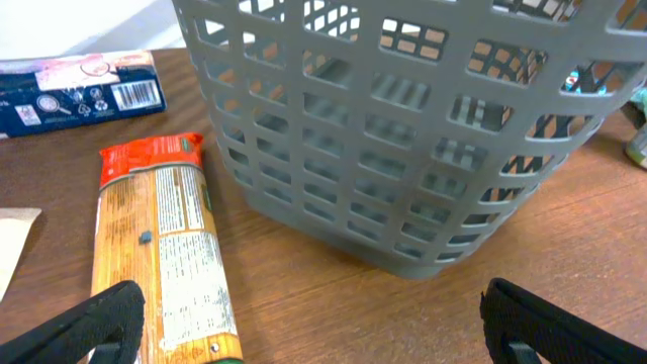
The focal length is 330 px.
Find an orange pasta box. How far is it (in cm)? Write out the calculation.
Location: (162, 252)
Edge pixels: (93, 267), (217, 244)
Apparent span = sqrt((217 - 93)**2 + (267 - 244)**2) = 126 px
Actual span ~ 8.6 cm
Depth = focal length * actual span / apparent span = 330 * 8.6 / 126 = 22.5 cm
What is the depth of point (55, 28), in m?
0.469
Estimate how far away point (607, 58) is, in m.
0.106
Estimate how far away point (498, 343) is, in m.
0.086
